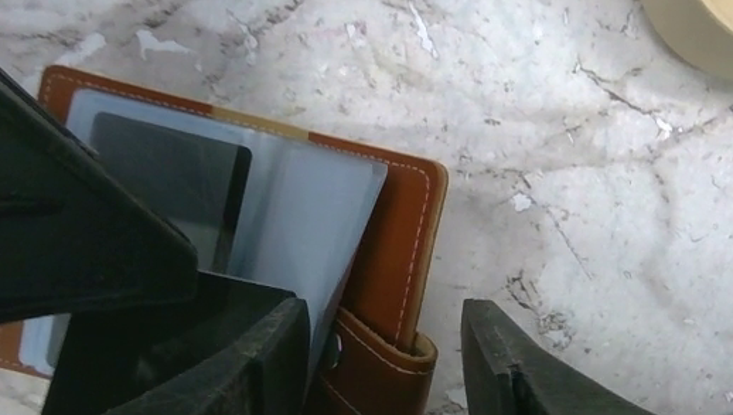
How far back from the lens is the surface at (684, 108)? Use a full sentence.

The surface at (684, 108) lies at roughly 18.6 cm from the camera.

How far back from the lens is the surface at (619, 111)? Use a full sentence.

The surface at (619, 111) lies at roughly 18.9 cm from the camera.

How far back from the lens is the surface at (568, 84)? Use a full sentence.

The surface at (568, 84) lies at roughly 19.1 cm from the camera.

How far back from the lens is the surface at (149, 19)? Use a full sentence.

The surface at (149, 19) lies at roughly 21.0 cm from the camera.

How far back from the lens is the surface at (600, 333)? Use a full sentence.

The surface at (600, 333) lies at roughly 19.2 cm from the camera.

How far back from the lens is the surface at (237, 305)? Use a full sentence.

The surface at (237, 305) lies at roughly 15.5 cm from the camera.

